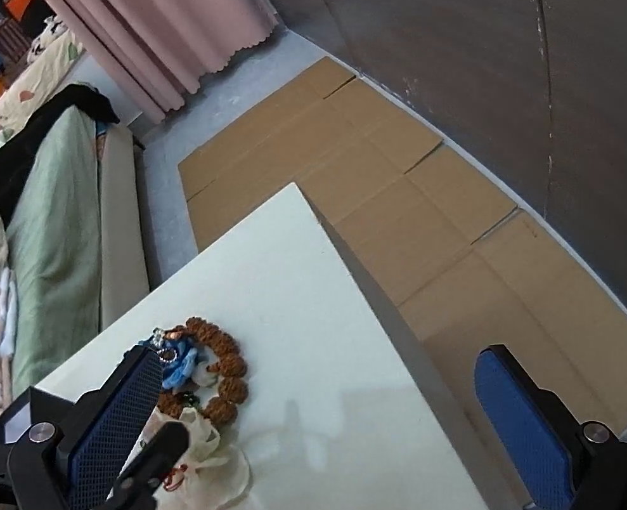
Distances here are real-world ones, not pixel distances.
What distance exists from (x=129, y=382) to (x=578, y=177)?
0.592 m

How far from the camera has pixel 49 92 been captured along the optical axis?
4.239ft

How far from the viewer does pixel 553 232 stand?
0.630 meters

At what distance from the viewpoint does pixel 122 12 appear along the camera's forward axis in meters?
1.135

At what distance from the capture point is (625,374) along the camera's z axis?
17.90 inches

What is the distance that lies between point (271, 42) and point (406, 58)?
3.358 ft

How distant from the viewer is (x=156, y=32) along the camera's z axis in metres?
1.264

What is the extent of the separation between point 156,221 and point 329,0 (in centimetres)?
87.5

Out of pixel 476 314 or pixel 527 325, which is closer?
pixel 527 325

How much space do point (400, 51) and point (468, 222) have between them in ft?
1.308

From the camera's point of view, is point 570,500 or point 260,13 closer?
point 570,500

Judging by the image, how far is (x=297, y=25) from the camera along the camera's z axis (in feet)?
4.436

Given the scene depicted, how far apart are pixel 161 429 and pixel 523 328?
1.943 ft

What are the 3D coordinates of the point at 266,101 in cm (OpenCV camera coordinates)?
(-16.5, -53.5, 129.2)

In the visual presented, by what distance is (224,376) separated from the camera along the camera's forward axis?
0.258 meters

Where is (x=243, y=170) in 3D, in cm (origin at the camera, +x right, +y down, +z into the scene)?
(-21.2, -25.1, 114.4)

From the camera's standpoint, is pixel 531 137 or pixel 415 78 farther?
pixel 415 78

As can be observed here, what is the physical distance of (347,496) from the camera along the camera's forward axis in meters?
0.191

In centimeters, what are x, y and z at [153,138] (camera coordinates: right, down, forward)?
(-72.0, -51.5, 159.2)

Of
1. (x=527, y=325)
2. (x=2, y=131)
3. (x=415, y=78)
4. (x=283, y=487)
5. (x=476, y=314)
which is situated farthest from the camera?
(x=2, y=131)

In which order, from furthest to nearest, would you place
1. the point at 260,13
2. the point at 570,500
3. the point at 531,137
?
the point at 260,13 > the point at 531,137 > the point at 570,500

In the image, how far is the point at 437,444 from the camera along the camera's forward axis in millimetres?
182

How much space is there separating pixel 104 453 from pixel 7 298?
0.691 m
